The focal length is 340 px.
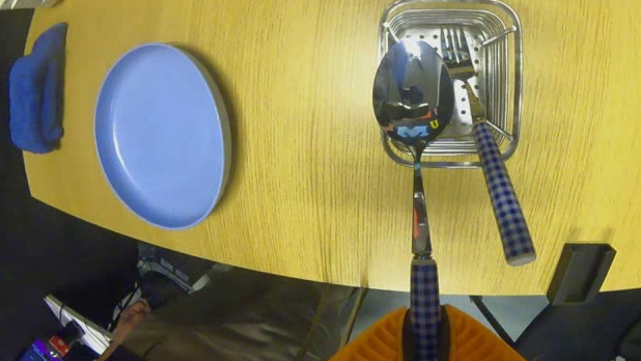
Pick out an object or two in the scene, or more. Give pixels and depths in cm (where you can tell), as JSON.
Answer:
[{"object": "fork", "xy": [489, 155]}, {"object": "blue cloth", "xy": [37, 87]}, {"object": "spoon", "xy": [413, 92]}, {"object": "person", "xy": [172, 352], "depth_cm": 36.2}, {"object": "wire cutlery holder", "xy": [506, 15]}, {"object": "blue plate", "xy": [162, 134], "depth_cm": 34.9}]

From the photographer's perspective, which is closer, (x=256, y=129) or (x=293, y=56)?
(x=293, y=56)

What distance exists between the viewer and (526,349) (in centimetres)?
56.3

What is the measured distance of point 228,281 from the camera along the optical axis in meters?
0.59

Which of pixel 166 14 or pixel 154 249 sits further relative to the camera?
pixel 154 249

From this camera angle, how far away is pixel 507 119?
0.790 feet

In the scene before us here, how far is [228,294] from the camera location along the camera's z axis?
54.7 centimetres

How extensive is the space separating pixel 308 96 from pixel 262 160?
82 millimetres

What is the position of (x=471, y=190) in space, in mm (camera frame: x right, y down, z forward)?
(129, 10, 272)

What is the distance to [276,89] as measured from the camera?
0.30m

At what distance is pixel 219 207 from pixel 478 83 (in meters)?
0.29

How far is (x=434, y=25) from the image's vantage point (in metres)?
0.24

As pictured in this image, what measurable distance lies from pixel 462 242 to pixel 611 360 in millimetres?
743

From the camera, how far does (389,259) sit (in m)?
0.32

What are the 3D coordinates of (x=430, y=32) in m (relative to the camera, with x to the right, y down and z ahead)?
(0.080, -0.137, 0.237)

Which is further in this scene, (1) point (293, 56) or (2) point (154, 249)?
(2) point (154, 249)

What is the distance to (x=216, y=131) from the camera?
1.051 ft

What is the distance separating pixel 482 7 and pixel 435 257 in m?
0.26
